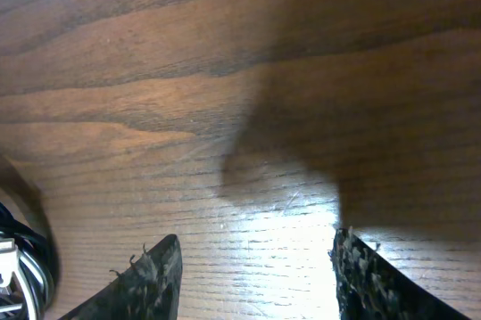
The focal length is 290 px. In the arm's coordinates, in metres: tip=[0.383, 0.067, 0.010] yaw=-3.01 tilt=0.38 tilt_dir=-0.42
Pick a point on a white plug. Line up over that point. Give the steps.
White plug: at (4, 253)
Spot straight below the gripper: (267, 235)
Gap right in the picture: about -0.133 m
Gap up in the picture: about -0.025 m
Picture right, in the arm's axes = (cos(yaw), sin(yaw)) = (cos(-3.01), sin(-3.01)) = (-0.991, -0.131)
Picture up, in the arm's axes = (-sin(yaw), cos(yaw)) = (0.131, -0.991)
Move = gap right * picture right + gap up * picture up = -0.133 * (-0.991, -0.131) + (-0.025) * (0.131, -0.991) = (0.129, 0.042) m
Goal = tip + move = (0.383, 0.067) + (0.129, 0.042) = (0.512, 0.109) m
Distance to move = sqrt(0.129^2 + 0.042^2) = 0.136 m
Lined up before moving (within 0.02 m)? 0.136 >= 0.02, so no
